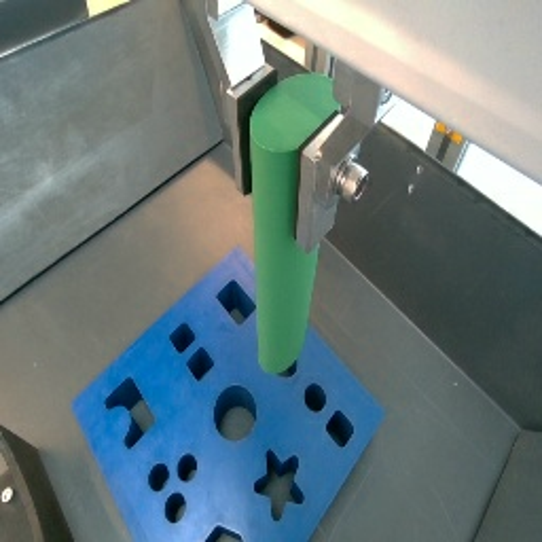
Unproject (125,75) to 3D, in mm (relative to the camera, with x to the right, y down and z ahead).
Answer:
(-207, -219, 489)

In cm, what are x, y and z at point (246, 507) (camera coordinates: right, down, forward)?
(-1.6, 15.9, 29.4)

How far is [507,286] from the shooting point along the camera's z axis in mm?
343

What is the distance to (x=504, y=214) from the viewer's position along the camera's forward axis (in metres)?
0.327

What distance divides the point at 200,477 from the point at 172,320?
0.132 metres

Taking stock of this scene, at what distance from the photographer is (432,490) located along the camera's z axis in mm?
348

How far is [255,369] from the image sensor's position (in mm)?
352

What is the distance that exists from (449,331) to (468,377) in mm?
50

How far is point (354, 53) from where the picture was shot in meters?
0.078

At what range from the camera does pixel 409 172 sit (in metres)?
0.384

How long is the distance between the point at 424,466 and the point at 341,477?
0.116 m

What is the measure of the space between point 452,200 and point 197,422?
0.322 metres

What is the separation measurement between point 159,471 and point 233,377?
0.097 meters

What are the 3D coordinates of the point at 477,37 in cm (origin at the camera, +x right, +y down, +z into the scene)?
(3.8, -3.1, 5.8)

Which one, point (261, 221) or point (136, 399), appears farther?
point (136, 399)

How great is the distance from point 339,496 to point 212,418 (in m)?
0.147

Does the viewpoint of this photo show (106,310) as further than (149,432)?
Yes

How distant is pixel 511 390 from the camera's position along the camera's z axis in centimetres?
37.2

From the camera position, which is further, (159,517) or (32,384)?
(32,384)

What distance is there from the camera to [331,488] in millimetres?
302

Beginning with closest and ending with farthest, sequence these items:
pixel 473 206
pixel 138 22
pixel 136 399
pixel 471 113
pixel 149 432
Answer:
pixel 471 113, pixel 149 432, pixel 473 206, pixel 136 399, pixel 138 22

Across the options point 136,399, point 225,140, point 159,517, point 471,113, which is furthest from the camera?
point 225,140

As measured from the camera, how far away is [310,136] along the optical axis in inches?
4.74
